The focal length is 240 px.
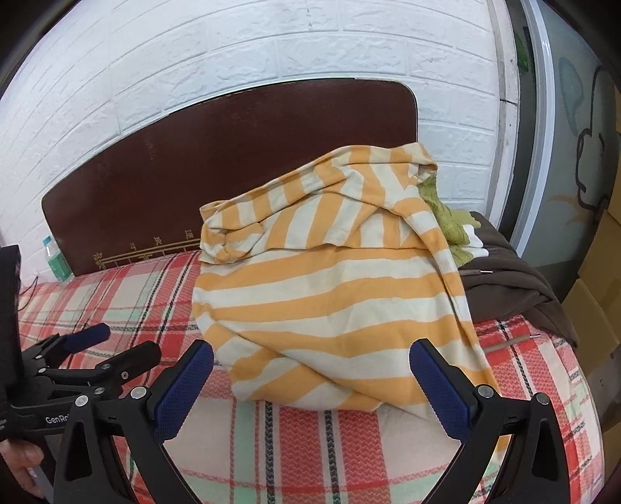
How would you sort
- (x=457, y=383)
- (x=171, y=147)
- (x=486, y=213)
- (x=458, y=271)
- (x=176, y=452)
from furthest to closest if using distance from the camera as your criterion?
(x=486, y=213) > (x=171, y=147) > (x=458, y=271) > (x=176, y=452) > (x=457, y=383)

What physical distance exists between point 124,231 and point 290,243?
37.4cm

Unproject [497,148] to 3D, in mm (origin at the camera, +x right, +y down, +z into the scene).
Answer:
(365, -234, 315)

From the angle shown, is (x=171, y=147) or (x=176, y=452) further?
(x=171, y=147)

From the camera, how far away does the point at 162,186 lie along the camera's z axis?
0.32m

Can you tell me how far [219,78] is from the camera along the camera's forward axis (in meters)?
0.25

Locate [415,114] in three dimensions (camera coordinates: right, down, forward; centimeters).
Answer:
(14.9, -21.9, 26.4)

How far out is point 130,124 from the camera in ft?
0.89

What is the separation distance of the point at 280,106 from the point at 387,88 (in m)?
0.14

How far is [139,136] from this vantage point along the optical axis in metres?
0.27

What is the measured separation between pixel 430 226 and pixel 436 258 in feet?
0.11

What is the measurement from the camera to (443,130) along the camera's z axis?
31.1 centimetres

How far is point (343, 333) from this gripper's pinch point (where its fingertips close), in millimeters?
79

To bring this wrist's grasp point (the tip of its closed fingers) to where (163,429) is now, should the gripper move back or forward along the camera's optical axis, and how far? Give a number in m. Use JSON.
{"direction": "back", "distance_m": 0.074}

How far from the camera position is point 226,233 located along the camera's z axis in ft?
1.01

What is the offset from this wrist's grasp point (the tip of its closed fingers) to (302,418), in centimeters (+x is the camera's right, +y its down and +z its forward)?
(-0.7, 8.4, 3.8)

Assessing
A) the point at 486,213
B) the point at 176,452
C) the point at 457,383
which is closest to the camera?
the point at 457,383

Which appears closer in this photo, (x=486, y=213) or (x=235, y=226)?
(x=235, y=226)

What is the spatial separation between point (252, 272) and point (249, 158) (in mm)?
162

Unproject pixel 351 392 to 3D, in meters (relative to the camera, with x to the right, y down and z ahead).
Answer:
(0.034, 0.099, 0.173)

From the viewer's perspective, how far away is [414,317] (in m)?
0.19

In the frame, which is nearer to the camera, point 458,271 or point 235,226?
point 458,271

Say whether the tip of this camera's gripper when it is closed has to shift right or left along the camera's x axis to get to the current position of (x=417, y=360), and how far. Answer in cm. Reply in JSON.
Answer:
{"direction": "right", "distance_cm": 4.7}

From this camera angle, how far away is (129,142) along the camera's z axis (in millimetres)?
269

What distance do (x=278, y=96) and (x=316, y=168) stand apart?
11.4cm

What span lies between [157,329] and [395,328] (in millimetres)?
278

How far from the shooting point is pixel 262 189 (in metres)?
0.31
